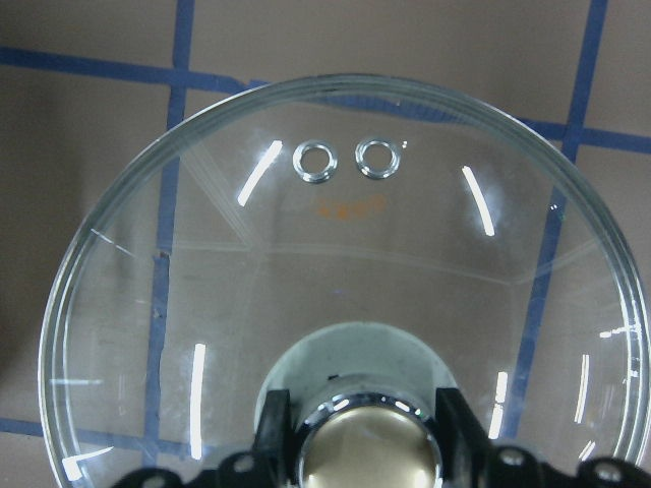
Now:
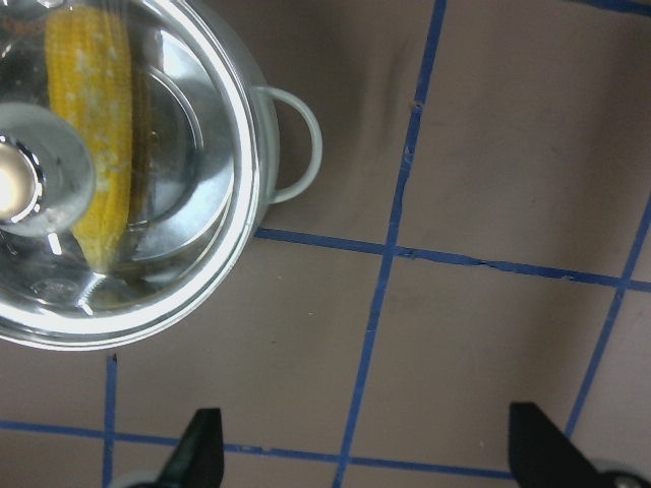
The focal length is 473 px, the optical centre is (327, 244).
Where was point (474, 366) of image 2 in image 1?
out of view
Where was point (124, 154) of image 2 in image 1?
out of view
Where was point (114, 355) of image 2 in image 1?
out of view
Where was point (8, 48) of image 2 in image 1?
out of view
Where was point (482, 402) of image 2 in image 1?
out of view
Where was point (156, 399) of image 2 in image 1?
out of view
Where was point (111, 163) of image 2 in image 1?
out of view
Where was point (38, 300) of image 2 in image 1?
out of view
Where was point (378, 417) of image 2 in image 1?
out of view
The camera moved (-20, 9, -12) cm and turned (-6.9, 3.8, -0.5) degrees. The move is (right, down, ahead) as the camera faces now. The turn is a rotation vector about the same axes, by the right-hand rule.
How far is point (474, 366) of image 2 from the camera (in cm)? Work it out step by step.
In image 1: out of view, so can't triangulate
Depth by eye ≈ 47.9 cm
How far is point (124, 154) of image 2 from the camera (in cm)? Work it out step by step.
In image 1: out of view, so can't triangulate
Depth by eye ≈ 32.4 cm
